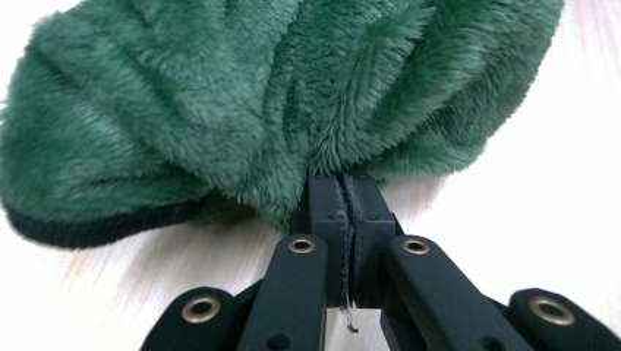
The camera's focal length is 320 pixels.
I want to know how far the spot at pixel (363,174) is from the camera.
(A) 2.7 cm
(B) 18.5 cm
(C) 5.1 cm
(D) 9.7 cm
(D)
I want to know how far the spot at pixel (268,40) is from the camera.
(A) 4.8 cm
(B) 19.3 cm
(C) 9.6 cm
(C)
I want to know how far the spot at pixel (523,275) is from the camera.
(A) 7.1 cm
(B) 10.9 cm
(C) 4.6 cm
(B)
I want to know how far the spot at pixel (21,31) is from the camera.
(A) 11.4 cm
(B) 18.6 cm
(B)
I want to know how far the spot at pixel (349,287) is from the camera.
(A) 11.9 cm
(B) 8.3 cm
(B)
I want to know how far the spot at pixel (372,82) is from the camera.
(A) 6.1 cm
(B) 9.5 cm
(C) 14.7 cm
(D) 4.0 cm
(B)
